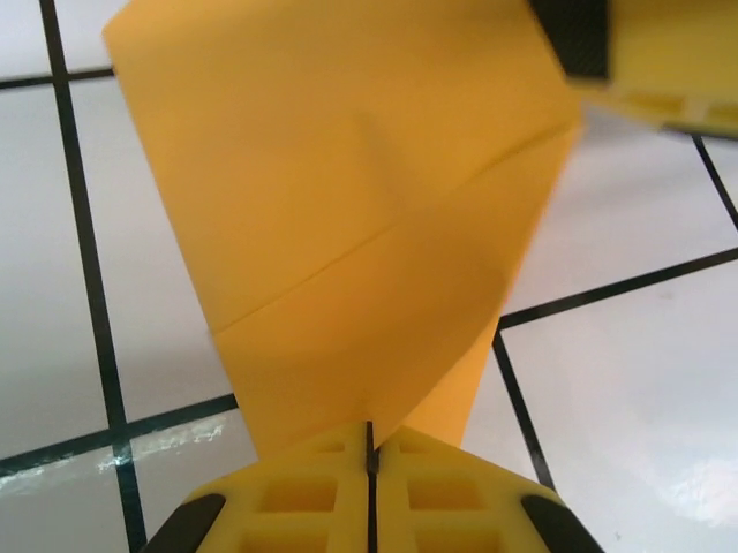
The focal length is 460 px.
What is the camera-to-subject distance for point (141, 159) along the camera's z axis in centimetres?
12.6

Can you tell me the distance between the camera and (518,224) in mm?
141

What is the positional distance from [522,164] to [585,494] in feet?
0.326

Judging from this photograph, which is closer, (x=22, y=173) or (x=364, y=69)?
(x=22, y=173)

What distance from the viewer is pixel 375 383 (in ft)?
0.391

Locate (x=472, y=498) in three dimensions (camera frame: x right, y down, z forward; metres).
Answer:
(0.016, 0.033, 0.069)

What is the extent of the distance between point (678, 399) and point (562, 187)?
73 millimetres

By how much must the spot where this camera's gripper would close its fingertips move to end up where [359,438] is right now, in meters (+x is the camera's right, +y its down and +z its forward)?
(-0.003, -0.006, -0.012)

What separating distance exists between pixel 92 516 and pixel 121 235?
6.8cm

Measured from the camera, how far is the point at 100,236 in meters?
0.119

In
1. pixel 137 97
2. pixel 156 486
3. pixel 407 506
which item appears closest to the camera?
pixel 407 506

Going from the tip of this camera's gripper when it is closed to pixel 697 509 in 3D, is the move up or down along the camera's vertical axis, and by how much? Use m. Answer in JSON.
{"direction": "down", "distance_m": 0.030}

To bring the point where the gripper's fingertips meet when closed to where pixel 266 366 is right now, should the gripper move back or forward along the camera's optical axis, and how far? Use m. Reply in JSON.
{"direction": "forward", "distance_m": 0.023}

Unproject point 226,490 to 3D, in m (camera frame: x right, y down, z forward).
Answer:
(-0.020, 0.031, 0.066)

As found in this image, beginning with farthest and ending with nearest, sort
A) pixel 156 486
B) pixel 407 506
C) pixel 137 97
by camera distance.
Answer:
pixel 137 97 → pixel 156 486 → pixel 407 506

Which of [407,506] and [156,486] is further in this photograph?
[156,486]

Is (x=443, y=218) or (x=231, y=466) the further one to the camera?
(x=443, y=218)

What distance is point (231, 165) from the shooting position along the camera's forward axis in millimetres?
130

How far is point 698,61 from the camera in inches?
2.80

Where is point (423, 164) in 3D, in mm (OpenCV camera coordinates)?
(17, -35, 140)

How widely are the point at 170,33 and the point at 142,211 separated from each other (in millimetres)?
58

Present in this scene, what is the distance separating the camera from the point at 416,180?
138 mm

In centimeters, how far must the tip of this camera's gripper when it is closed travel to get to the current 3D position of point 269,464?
2.7

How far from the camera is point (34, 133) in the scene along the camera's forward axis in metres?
0.123

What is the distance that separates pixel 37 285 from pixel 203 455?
0.060 metres

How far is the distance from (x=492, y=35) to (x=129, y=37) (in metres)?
0.118

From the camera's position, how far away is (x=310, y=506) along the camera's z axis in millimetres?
73
